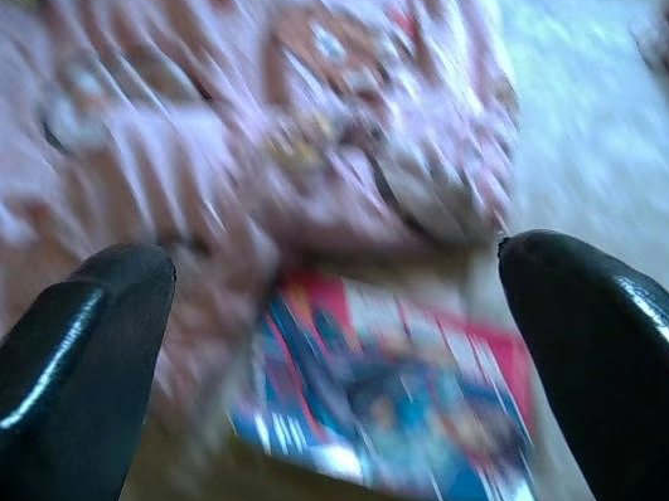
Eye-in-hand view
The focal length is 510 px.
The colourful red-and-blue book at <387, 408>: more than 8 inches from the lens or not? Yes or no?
Yes.

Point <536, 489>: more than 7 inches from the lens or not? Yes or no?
Yes.

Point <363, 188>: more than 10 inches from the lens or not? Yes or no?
Yes.

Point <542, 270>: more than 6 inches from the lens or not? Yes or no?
No.

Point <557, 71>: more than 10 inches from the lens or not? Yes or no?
Yes.

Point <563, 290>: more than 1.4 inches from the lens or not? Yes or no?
Yes.

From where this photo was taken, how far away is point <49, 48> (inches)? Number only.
22.1

